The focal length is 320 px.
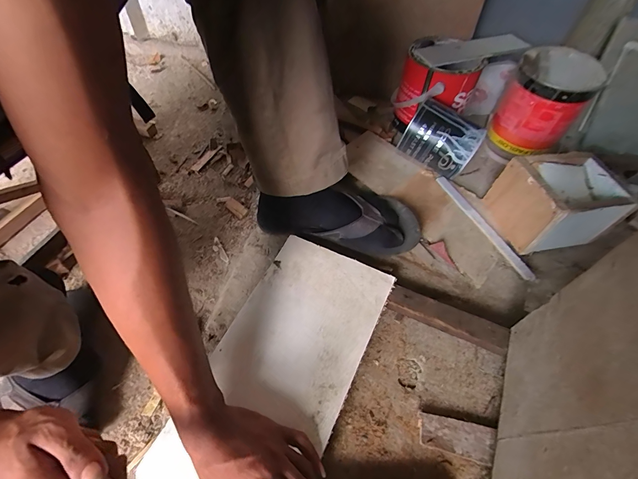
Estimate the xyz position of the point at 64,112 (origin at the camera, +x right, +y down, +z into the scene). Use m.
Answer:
(-0.144, -0.072, 0.181)

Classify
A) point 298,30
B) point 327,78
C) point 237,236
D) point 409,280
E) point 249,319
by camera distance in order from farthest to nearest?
1. point 237,236
2. point 409,280
3. point 249,319
4. point 327,78
5. point 298,30

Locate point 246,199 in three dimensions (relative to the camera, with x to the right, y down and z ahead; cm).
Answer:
(-14.6, -8.0, 63.8)

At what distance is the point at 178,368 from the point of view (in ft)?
0.937

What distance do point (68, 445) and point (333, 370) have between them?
0.258m

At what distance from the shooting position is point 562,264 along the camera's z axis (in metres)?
0.538

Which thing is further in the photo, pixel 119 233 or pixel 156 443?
pixel 156 443

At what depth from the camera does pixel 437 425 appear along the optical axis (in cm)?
38.3

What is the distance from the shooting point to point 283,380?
1.272 feet

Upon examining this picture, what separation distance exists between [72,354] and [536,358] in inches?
19.87

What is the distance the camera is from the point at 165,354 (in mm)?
275

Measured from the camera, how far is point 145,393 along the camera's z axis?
431mm

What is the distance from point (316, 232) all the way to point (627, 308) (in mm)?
361

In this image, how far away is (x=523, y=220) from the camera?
0.520m

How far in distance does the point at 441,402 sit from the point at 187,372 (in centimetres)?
31.2

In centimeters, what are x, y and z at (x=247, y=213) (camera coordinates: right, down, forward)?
(-13.7, -4.9, 61.2)

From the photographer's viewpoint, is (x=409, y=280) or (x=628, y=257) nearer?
(x=628, y=257)

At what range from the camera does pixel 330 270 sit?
474 millimetres

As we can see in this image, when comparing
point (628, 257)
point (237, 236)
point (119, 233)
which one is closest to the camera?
point (119, 233)

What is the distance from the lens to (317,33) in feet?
1.096

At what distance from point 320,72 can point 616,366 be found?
0.362 metres

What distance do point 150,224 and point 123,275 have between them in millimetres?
44

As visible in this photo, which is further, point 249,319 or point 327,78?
point 249,319
